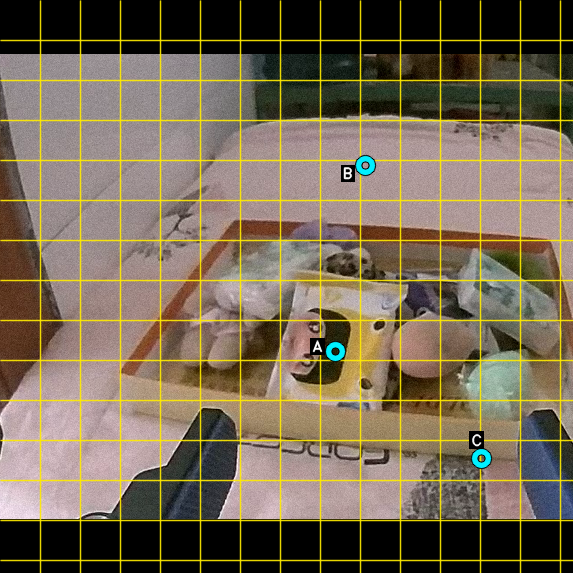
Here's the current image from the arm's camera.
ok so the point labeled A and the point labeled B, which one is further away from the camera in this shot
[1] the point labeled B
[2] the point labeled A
1
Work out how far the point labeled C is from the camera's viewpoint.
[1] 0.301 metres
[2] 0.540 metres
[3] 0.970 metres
1
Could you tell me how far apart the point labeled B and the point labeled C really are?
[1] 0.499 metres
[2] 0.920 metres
1
